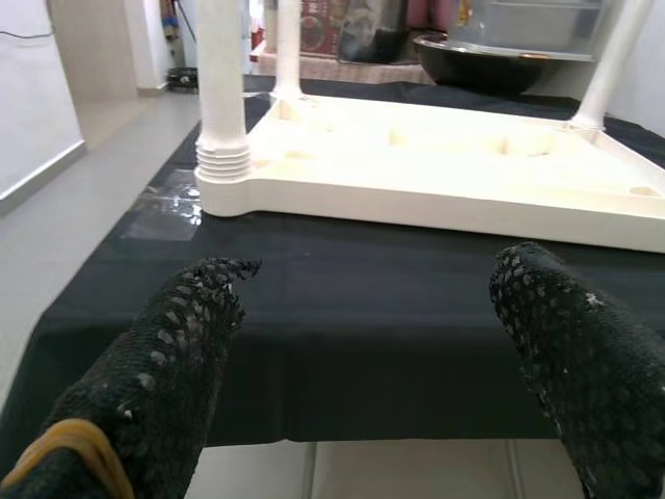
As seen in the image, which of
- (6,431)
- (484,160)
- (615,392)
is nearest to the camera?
(615,392)

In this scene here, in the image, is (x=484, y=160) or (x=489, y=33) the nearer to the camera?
(x=484, y=160)

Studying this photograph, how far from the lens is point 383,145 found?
58.6 centimetres

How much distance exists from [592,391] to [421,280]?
273 mm

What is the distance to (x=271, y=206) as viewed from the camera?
0.39m

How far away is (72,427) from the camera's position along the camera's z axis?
5.5 centimetres

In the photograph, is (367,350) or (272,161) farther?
(272,161)

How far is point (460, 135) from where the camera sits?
645mm

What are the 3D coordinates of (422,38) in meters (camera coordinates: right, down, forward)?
(0.251, -0.582, 1.188)

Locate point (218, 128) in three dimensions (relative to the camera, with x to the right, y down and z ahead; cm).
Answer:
(-9.7, -9.7, 35.0)

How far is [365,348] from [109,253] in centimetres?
21.2

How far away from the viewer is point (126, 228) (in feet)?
1.18

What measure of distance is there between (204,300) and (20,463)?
3.6 cm

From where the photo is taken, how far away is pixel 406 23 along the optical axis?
1359 mm

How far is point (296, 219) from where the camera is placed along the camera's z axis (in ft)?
1.30

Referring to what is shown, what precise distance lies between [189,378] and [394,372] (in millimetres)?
240

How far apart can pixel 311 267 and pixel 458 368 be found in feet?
0.43

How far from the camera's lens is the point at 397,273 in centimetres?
34.1

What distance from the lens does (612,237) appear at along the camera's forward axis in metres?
0.38

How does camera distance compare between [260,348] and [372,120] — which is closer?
[260,348]

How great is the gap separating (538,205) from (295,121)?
39.4 cm

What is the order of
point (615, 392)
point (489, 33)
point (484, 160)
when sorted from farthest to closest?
point (489, 33), point (484, 160), point (615, 392)

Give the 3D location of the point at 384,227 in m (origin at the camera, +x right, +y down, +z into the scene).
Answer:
(0.049, -0.016, 0.401)
